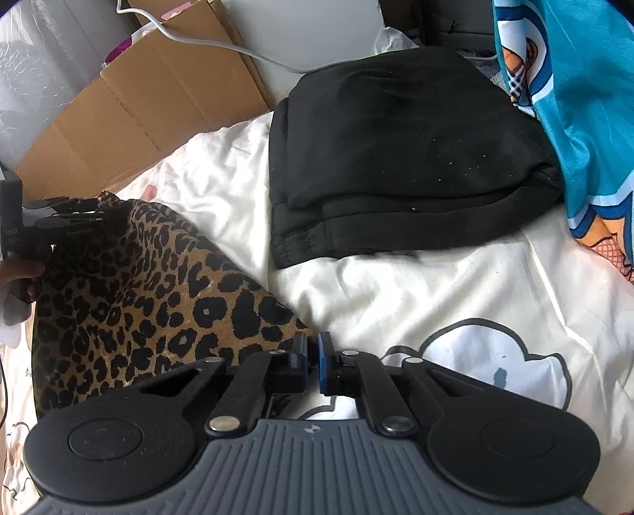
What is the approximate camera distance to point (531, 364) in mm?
125

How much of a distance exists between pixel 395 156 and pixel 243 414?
0.189 m

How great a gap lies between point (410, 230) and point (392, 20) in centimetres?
55.8

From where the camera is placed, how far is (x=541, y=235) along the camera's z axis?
0.525ft

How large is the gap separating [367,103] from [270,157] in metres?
0.107

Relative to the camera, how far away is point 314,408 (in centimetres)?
16.0

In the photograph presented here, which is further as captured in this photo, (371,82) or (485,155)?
(371,82)

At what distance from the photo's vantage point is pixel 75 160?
45.5cm

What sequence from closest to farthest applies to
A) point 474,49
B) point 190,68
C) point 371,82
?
point 371,82, point 190,68, point 474,49

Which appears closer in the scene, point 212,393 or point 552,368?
point 212,393

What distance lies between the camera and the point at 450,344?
14.7cm

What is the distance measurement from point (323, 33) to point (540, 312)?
0.411 m

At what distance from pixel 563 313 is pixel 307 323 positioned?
0.171m

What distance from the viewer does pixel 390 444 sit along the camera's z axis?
51 mm

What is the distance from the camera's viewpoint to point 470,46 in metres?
0.382

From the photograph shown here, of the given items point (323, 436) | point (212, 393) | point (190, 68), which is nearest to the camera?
point (323, 436)

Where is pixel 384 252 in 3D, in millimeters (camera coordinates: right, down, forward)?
(48, -10, 196)

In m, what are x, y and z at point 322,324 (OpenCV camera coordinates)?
(0.006, 0.036, 0.186)

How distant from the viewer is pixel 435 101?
0.739 ft

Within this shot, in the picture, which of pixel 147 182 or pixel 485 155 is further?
pixel 147 182

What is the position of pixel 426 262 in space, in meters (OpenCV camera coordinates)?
(0.074, -0.004, 0.183)

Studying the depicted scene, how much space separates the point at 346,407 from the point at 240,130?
0.363 metres

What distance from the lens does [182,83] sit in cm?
35.3
